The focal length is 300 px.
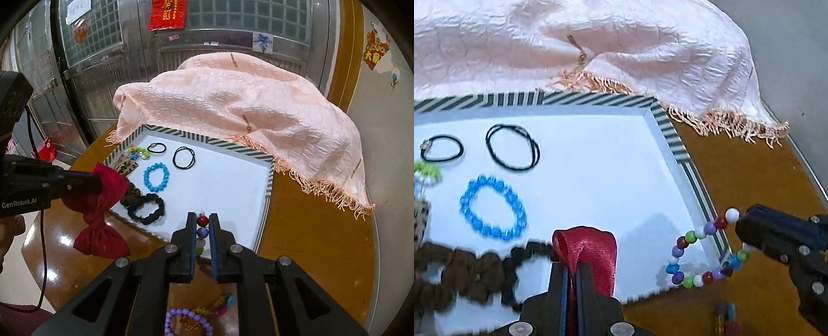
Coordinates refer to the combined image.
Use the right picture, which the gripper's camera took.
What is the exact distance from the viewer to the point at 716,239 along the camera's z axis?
11.74 inches

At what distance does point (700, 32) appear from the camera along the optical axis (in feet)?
1.23

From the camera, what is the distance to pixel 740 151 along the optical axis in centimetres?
45.4

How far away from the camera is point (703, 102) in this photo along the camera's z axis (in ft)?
1.44

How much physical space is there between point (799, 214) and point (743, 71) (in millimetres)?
250

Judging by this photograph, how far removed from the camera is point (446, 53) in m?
0.28

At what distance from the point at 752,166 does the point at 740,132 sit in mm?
68

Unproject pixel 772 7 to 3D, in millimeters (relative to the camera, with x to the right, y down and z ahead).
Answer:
(344, -352, 516)

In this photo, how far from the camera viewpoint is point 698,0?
0.47m

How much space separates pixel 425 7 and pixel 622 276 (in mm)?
349

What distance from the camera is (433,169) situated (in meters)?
0.24

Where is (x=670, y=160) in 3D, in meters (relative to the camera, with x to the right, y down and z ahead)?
(0.061, -0.011, 0.360)

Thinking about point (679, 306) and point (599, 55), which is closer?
point (679, 306)

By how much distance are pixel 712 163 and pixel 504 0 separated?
1.128 ft

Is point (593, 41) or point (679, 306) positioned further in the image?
point (593, 41)

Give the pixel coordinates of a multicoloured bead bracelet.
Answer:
[697,252]

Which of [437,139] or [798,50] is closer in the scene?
[437,139]

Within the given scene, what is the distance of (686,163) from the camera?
0.34m

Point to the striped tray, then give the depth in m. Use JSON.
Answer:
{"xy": [683, 161], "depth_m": 0.342}
